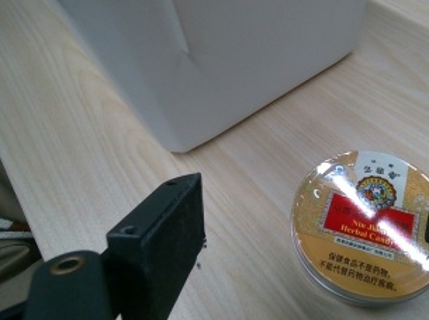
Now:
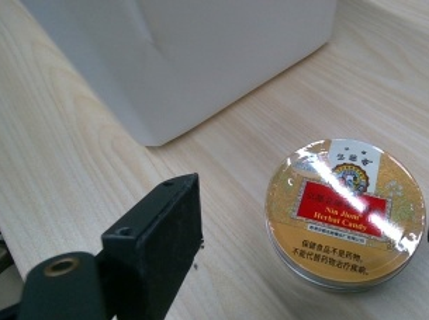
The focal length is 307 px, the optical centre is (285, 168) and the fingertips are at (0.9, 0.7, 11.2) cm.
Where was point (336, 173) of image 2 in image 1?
[363, 185]
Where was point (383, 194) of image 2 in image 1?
[410, 208]
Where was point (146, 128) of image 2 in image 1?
[172, 134]
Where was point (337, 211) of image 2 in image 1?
[364, 225]
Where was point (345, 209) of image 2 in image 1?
[372, 223]
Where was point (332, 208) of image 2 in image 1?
[359, 221]
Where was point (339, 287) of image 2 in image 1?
[365, 301]
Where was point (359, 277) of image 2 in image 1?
[386, 293]
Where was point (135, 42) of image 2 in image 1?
[171, 52]
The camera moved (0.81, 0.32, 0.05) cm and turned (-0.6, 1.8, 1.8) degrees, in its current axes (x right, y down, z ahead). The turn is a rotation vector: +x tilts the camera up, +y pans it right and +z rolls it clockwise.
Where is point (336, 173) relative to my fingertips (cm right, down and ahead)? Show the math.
Match in image 1: (363, 185)
Lens distortion: small
With the camera's turn undone = (363, 185) rotated by (0.6, -1.8, -1.8) degrees = (353, 179)
Disparity in x = 353 − 336 = 17 px
Pixels from centre = 353 − 285 = 68 px
Depth = (focal length × move right − pixels from centre × move ahead) / disparity = (307 × 0.81 − 68 × 0.05) / 17 = (248.67 − 3.4) / 17 = 245.27 / 17 = 14.4 cm
Right of the camera = (x − centre x) × depth / focal length = (336 − 285) × 14.4 / 307 = 2.4 cm
Down from the camera = (y − centre y) × depth / focal length = (173 − 168) × 14.4 / 307 = 0.2 cm
From the fingertips = (right, down, depth) − fingertips = (2.4, 0.2, 14.4) − (0.9, 0.7, 11.2) = (1.5, -0.5, 3.2) cm
Would the fingertips close on that exact spot? no
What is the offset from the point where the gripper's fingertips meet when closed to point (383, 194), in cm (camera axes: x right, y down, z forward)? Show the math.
Match in image 1: (410, 208)
Lens distortion: small
With the camera's turn undone = (410, 208) rotated by (0.6, -1.8, -1.8) degrees = (400, 201)
Disparity in x = 400 − 383 = 17 px
Pixels from centre = 400 − 285 = 115 px
Depth = (focal length × move right − pixels from centre × move ahead) / disparity = (307 × 0.81 − 115 × 0.05) / 17 = (248.67 − 5.75) / 17 = 242.92 / 17 = 14.3 cm
Right of the camera = (x − centre x) × depth / focal length = (383 − 285) × 14.3 / 307 = 4.6 cm
Down from the camera = (y − centre y) × depth / focal length = (194 − 168) × 14.3 / 307 = 1.2 cm
From the fingertips = (right, down, depth) − fingertips = (4.6, 1.2, 14.3) − (0.9, 0.7, 11.2) = (3.7, 0.5, 3.1) cm
Would the fingertips close on that exact spot? no
